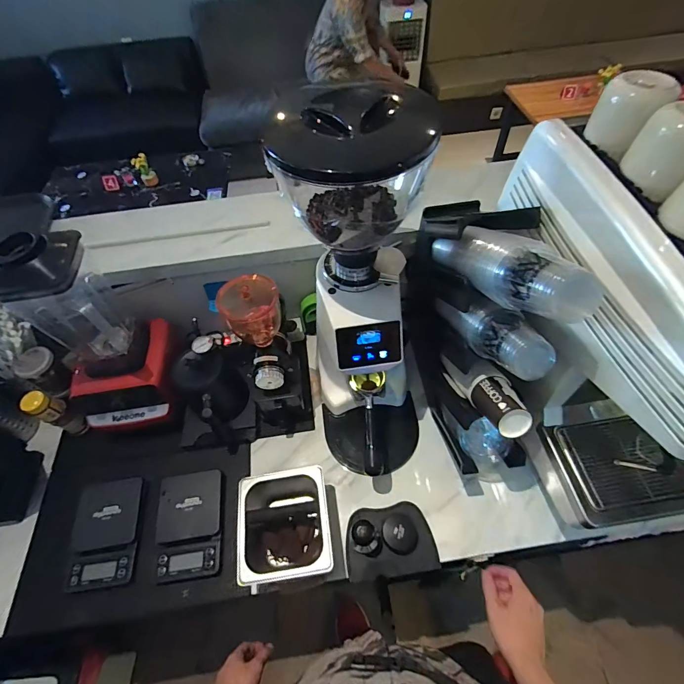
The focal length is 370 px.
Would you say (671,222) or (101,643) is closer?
(671,222)

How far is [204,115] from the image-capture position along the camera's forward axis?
2.398 metres

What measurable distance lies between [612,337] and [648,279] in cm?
8.0

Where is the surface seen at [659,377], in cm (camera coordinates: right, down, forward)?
(35.2, 3.9, 41.1)

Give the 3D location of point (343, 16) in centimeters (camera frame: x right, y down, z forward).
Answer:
(0.7, -179.4, 204.4)

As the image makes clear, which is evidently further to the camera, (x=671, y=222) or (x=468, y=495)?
(x=468, y=495)

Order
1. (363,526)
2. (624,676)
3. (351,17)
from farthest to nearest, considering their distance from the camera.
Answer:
(351,17) → (624,676) → (363,526)

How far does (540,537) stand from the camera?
0.722 metres

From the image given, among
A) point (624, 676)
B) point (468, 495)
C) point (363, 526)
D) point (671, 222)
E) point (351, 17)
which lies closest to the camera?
point (671, 222)

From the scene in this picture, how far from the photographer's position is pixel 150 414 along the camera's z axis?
2.634 ft

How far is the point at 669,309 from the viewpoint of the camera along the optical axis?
39.1 centimetres

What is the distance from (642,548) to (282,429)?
1266 millimetres

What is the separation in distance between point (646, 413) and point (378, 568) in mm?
518

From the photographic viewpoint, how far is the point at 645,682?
110.3cm

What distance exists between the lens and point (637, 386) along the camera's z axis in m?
0.438

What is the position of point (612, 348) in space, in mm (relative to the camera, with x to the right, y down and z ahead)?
(337, 8, 463)

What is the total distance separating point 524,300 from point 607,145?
25.5cm

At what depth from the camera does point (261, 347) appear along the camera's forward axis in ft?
2.377

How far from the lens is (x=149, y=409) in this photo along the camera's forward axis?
2.625 ft

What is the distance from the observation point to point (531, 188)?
58.1 centimetres

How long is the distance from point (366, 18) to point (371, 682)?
2.914 meters

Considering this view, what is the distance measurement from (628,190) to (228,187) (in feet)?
6.179

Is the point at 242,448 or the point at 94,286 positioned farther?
the point at 242,448
